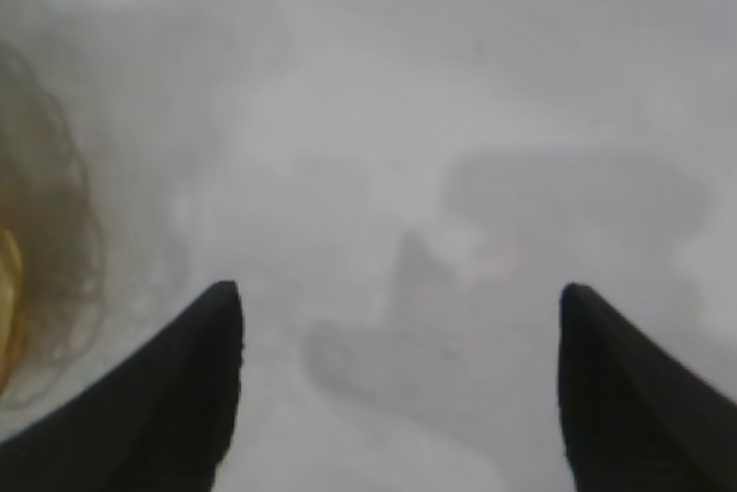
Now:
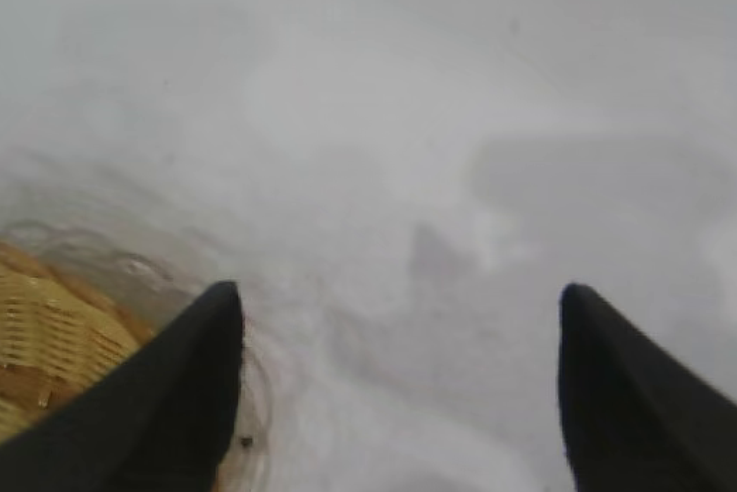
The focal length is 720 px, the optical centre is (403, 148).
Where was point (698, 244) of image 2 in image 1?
[672, 256]
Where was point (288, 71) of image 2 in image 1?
[263, 80]
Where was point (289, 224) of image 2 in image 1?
[263, 236]
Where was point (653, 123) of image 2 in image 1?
[628, 135]
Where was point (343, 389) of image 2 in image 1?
[317, 404]
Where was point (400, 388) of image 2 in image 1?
[376, 402]
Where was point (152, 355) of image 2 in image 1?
on the gripper
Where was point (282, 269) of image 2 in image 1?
[256, 282]
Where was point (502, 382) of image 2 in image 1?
[478, 395]
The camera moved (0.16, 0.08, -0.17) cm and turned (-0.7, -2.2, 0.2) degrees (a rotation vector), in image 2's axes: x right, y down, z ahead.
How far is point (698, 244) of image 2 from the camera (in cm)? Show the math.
Match in image 1: (672, 256)
Lens distortion: small
Without the rotation = (672, 256) rotated by (0.7, 2.2, -0.2) degrees = (704, 248)
Parallax in x = 704 - 698 = 6 px, too small to triangulate
Estimated depth ≈ 25.0 cm
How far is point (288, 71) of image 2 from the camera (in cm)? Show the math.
Match in image 1: (263, 80)
Lens distortion: small
Without the rotation = (263, 80) rotated by (0.7, 2.2, -0.2) degrees = (291, 72)
Parallax in x = 291 - 288 = 3 px, too small to triangulate
Estimated depth ≈ 30.2 cm
